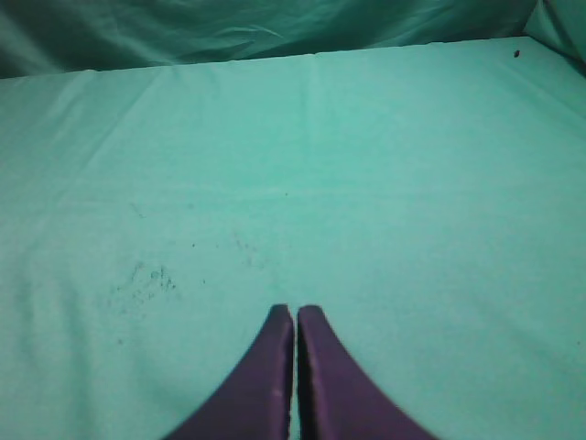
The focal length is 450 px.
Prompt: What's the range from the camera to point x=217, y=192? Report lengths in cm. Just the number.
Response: 41.2

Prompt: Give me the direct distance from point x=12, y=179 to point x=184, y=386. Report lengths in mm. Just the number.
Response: 348

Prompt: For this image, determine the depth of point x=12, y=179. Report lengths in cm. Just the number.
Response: 48.0

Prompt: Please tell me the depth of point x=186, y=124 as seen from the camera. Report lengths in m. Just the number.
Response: 0.530

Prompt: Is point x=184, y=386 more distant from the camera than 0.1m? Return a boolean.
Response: True

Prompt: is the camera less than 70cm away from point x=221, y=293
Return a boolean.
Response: True

